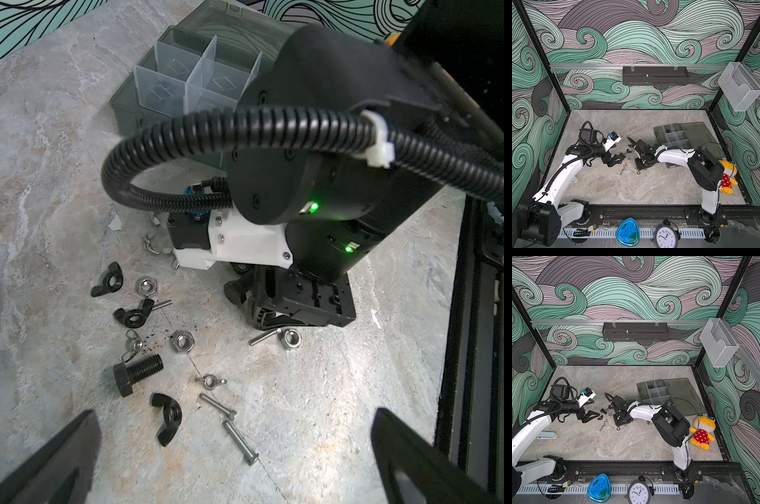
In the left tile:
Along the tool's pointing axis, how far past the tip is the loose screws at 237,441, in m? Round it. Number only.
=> 0.09
